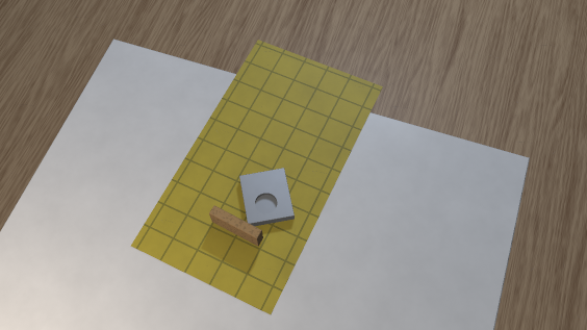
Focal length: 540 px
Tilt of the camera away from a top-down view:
26 degrees
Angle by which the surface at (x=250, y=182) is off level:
0 degrees
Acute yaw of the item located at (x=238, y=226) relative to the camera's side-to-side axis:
28 degrees
